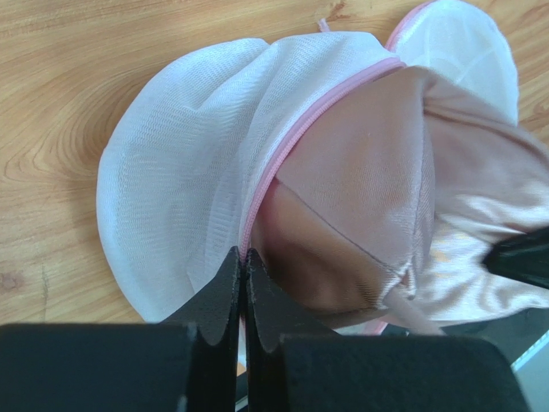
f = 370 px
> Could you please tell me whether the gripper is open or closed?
It looks closed
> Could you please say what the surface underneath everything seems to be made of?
It seems to be made of wood, or something with a wood-grain finish.
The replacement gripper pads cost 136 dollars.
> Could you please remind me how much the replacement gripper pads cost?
136 dollars
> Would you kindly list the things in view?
White mesh item with pink trim, pinkish-beige satiny garment, wood-grain surface, black gripper
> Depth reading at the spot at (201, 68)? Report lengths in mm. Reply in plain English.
Depth: 190 millimetres.
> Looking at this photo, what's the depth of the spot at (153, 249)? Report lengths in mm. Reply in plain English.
Depth: 195 millimetres.
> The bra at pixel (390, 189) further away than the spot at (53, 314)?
Nope
